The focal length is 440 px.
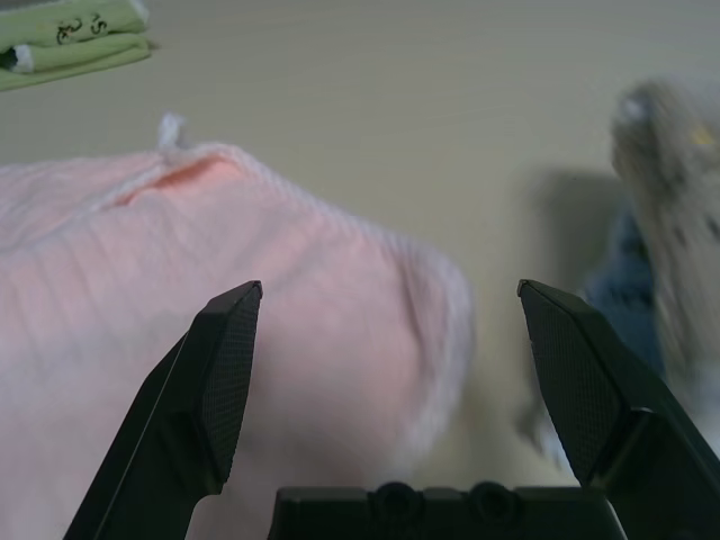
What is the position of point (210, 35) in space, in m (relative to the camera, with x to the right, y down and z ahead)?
(-0.156, -0.256, 0.480)

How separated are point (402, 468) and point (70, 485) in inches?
4.50

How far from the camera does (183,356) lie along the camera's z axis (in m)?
0.090

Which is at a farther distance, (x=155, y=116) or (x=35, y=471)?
(x=155, y=116)

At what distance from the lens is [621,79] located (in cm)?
34.0

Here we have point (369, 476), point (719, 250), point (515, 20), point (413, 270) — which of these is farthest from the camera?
point (515, 20)

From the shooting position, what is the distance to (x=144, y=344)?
186 millimetres

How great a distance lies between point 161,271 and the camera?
0.703 ft

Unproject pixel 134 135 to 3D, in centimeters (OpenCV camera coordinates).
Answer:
(-16.8, -10.3, 33.7)

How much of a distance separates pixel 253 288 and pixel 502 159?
0.212 m

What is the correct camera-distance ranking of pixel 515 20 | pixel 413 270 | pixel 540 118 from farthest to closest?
pixel 515 20
pixel 540 118
pixel 413 270

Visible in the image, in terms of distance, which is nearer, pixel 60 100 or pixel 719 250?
pixel 719 250

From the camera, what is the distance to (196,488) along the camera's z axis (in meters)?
0.086

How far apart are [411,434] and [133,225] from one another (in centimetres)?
17.9

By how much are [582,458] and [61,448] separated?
6.76 inches

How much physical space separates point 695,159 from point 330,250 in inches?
5.77

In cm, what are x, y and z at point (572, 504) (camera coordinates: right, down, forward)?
(3.2, 3.5, 6.5)

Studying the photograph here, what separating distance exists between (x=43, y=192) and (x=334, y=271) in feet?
0.610

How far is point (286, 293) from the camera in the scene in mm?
201

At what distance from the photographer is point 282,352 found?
181 millimetres

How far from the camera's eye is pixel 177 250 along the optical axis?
0.224m

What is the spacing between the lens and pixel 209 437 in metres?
0.083
